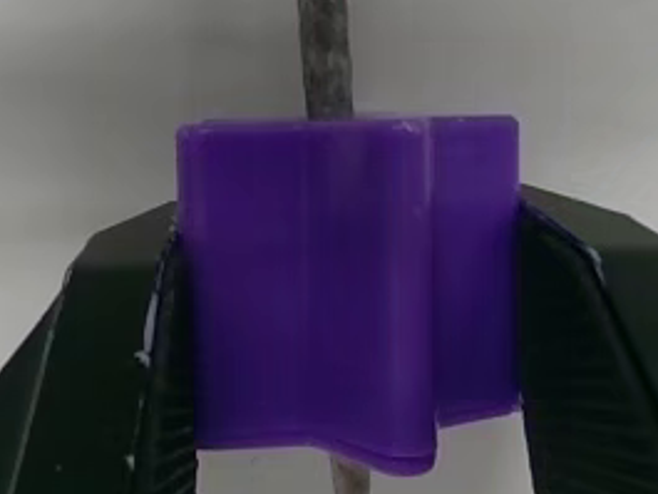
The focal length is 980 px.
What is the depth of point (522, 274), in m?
0.09
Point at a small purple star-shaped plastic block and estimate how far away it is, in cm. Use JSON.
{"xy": [348, 242], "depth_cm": 8.2}
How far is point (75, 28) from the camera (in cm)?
10.4
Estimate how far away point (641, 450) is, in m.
0.06
